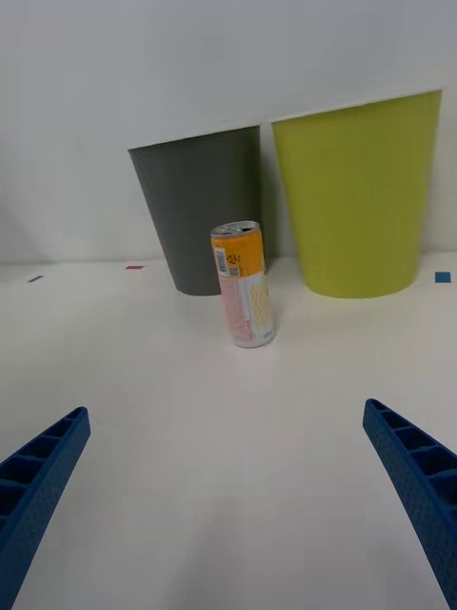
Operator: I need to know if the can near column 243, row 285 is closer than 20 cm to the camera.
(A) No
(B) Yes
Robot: (A) No
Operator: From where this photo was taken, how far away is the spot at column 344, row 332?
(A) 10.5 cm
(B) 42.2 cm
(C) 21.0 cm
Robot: (B) 42.2 cm
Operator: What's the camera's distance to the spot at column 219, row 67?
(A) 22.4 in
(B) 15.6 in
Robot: (A) 22.4 in
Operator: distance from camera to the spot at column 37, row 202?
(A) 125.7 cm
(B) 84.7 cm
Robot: (B) 84.7 cm
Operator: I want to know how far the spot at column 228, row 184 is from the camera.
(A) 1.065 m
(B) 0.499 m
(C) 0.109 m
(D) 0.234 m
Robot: (B) 0.499 m
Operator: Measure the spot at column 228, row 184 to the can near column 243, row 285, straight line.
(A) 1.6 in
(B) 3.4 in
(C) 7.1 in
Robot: (C) 7.1 in
